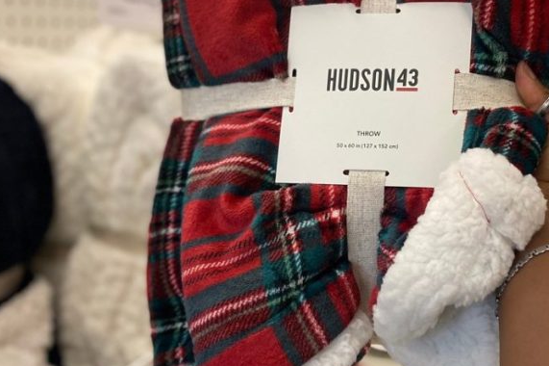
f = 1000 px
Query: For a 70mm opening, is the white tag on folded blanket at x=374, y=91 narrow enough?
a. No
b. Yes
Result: a
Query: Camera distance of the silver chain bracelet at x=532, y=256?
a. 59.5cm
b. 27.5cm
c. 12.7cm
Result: a
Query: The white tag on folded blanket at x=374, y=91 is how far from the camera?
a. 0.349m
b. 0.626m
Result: b
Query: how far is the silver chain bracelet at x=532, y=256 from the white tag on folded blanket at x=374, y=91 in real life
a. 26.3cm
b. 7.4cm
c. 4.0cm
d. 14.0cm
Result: d
